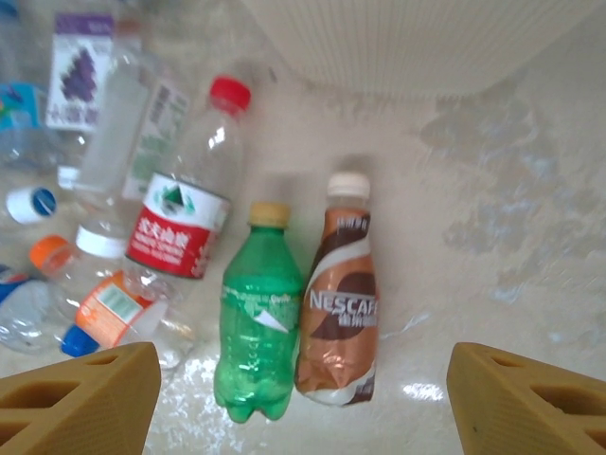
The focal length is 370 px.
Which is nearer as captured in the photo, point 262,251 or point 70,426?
point 70,426

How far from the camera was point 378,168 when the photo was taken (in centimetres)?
30.2

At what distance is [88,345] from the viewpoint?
1.006ft

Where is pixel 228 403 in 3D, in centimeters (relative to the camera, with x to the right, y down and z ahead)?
(-5.2, 12.8, 26.8)

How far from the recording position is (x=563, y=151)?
0.918 feet

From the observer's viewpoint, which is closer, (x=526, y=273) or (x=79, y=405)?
(x=79, y=405)

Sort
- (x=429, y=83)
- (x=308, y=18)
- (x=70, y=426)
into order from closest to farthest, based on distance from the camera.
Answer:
(x=70, y=426), (x=308, y=18), (x=429, y=83)

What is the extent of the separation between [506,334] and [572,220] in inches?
3.93

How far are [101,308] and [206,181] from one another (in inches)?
4.95

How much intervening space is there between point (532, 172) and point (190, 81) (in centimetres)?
28.8

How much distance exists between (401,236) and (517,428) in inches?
9.45

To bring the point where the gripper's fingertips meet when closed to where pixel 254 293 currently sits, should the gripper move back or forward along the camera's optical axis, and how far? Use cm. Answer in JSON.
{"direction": "forward", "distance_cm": 16.5}

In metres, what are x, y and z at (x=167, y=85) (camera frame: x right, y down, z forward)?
(-0.108, -0.113, 0.300)

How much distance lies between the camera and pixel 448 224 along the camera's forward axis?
11.59 inches

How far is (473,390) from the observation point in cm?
8.1

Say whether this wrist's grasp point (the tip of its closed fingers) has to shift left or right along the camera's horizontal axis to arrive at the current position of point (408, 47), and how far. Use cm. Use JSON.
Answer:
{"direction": "right", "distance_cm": 5.5}

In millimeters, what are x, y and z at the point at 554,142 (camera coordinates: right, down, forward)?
(193, -63, 281)

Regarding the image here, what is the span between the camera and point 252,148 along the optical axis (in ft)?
1.047

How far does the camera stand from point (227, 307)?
0.267 meters

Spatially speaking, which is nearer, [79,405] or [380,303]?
[79,405]

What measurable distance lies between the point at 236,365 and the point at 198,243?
0.092 meters

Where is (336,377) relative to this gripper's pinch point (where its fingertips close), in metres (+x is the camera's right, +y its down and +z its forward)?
(0.023, 0.067, 0.152)

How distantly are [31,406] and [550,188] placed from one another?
327 mm

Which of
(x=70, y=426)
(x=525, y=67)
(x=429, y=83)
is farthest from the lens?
(x=525, y=67)

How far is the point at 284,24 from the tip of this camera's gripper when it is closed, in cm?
18.0

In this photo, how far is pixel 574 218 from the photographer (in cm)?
27.9

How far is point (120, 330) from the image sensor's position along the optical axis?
27.7 cm
